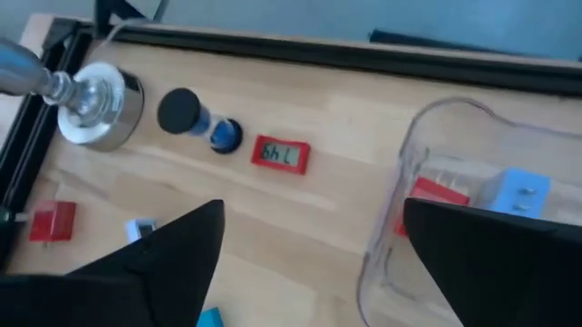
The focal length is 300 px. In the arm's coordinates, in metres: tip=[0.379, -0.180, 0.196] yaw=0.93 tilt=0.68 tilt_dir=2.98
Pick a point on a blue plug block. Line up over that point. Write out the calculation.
Blue plug block: pixel (514, 193)
Spot straight below the gripper: (372, 224)
Error right in the image: about 0.109 m
Error up in the image: about 0.020 m
Image right, in the arm's axes = (cos(yaw), sin(yaw)) = (cos(0.93), sin(0.93)) = (0.598, 0.802)
Image up, in the arm's axes = (-sin(yaw), cos(yaw)) = (-0.802, 0.598)
Move = error right * image right + error up * image up = 0.109 * (0.598, 0.802) + 0.020 * (-0.802, 0.598) = (0.049, 0.099) m
Goal = tip + move = (0.379, -0.180) + (0.049, 0.099) = (0.428, -0.081) m
Length of the move = sqrt(0.049^2 + 0.099^2) = 0.110 m
Lined up already (within 0.02 m)? 0.110 >= 0.02, so no
